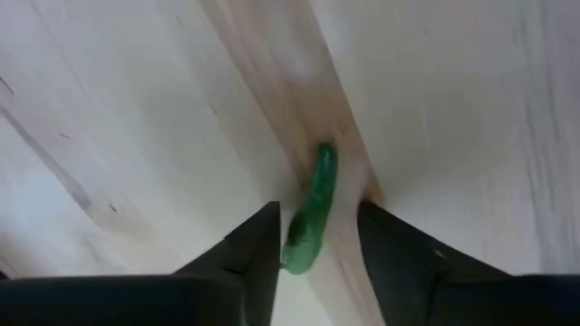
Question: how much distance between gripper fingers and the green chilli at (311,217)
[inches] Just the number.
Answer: 0.6

